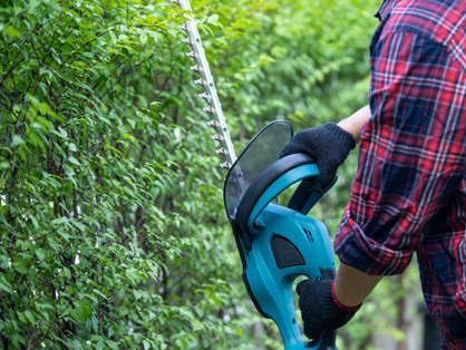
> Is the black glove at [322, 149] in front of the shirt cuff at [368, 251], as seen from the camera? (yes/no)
no
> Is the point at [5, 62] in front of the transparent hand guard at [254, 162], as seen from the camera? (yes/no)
yes
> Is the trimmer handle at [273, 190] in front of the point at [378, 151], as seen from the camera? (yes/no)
no
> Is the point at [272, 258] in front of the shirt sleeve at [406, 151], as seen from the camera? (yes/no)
no
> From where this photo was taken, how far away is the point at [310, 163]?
about 130.1 centimeters
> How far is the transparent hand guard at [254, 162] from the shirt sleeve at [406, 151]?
about 50.5 centimeters
